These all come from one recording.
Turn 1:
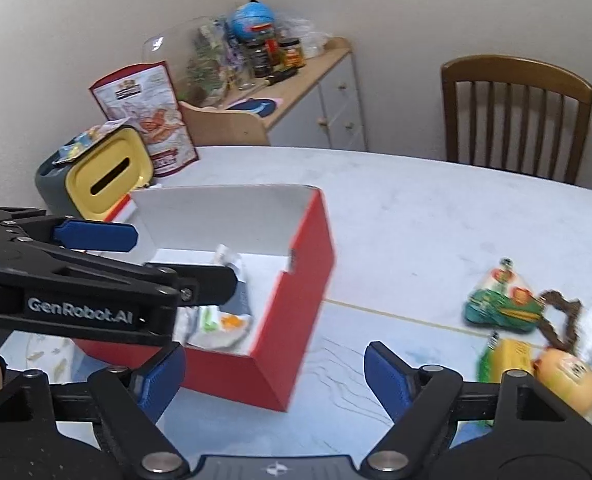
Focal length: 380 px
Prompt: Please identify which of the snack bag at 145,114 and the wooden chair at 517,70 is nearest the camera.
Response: The snack bag.

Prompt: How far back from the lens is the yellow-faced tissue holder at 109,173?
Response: Approximately 61.7 cm.

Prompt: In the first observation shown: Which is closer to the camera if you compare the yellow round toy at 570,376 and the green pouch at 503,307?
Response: The yellow round toy.

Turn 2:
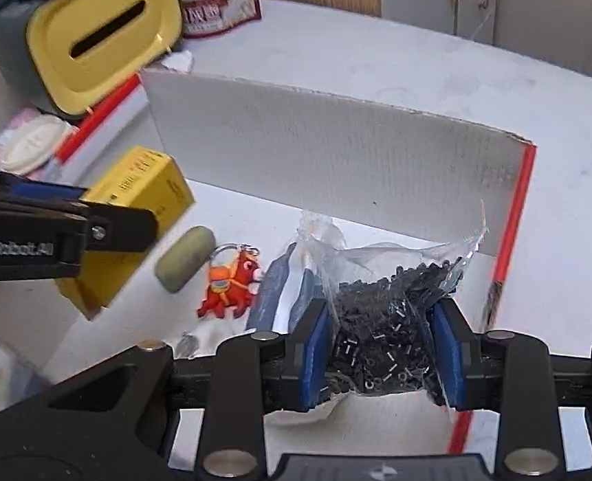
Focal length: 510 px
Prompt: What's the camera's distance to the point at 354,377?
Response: Approximately 13.2 cm.

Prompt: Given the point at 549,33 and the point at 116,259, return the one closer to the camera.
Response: The point at 116,259.

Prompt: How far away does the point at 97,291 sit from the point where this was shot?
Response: Approximately 21.3 cm.

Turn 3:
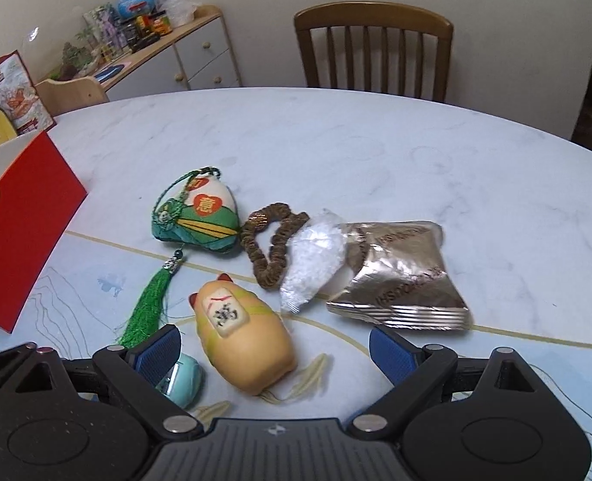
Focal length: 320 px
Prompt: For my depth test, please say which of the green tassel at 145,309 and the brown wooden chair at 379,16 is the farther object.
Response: The brown wooden chair.

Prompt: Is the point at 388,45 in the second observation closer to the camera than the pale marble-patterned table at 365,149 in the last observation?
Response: No.

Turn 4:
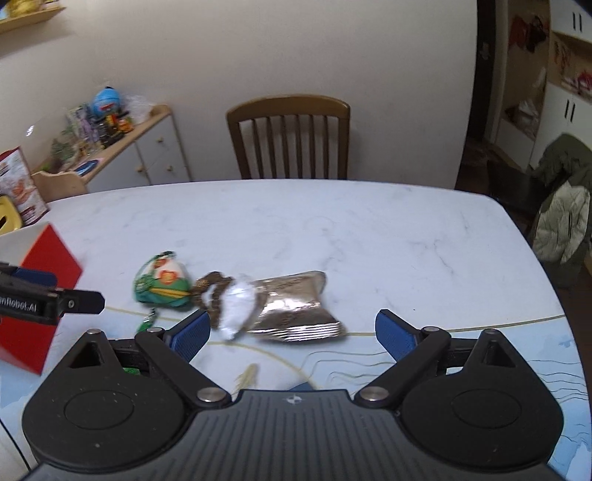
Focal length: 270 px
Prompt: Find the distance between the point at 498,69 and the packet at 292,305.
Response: Approximately 302.9 cm.

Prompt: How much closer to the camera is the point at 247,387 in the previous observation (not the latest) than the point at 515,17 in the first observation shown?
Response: 66.0 cm.

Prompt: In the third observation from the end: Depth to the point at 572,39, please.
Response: Approximately 98.3 cm.

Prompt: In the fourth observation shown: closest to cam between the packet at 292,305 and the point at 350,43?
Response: The packet at 292,305.

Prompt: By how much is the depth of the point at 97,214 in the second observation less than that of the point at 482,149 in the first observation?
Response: 87.5 cm.

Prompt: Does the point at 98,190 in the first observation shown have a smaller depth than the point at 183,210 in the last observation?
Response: No.

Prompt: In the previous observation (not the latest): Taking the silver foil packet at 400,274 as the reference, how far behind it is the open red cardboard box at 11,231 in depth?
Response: Approximately 5.6 cm.

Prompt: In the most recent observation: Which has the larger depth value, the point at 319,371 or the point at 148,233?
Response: The point at 148,233.

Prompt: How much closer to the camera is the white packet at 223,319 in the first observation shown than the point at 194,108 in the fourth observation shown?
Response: 63.5 cm.

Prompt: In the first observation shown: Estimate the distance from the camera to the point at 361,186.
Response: Approximately 57.5 cm.

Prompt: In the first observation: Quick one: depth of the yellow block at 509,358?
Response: Approximately 29.1 cm.

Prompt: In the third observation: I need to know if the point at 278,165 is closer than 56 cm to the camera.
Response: Yes.

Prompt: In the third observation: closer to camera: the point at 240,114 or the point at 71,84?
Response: The point at 240,114.

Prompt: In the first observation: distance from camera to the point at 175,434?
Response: Approximately 33.7 cm.

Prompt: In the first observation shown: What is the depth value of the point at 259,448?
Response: Approximately 31.3 cm.

